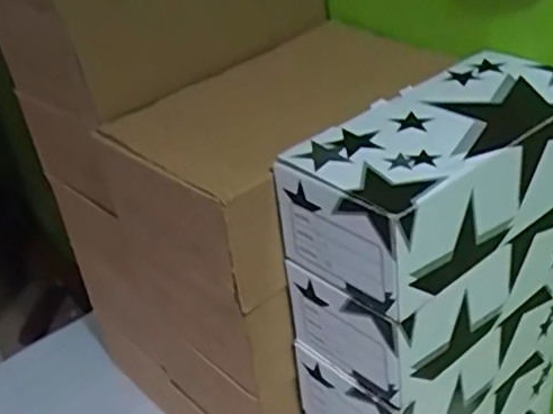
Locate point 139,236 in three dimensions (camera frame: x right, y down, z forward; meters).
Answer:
(-0.177, 0.038, 0.868)

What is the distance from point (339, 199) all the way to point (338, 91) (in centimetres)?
42.6

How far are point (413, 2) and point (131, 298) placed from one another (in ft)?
1.744

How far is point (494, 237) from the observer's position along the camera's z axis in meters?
0.530

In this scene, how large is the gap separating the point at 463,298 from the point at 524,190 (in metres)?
0.098

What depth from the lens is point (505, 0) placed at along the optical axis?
1.966ft

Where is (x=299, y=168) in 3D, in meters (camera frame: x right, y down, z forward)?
(0.017, -0.029, 0.497)

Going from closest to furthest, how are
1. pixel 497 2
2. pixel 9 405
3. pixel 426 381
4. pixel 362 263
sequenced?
pixel 362 263
pixel 426 381
pixel 497 2
pixel 9 405

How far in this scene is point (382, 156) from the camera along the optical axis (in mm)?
492

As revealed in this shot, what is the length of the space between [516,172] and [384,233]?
0.138m

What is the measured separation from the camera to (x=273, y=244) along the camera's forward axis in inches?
21.56

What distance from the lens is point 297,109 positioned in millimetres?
846

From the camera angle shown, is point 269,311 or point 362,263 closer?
point 362,263

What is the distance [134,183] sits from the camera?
0.756m

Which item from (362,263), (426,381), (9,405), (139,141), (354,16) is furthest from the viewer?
(9,405)

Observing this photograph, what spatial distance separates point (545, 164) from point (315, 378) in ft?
0.881

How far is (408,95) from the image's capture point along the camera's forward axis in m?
0.569

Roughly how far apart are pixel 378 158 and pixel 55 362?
0.752 meters

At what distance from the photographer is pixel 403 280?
466 mm

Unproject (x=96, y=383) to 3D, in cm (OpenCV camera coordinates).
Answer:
(-27.5, 26.9, 103.1)

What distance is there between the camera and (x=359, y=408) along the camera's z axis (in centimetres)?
57.3

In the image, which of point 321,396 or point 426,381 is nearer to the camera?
point 426,381
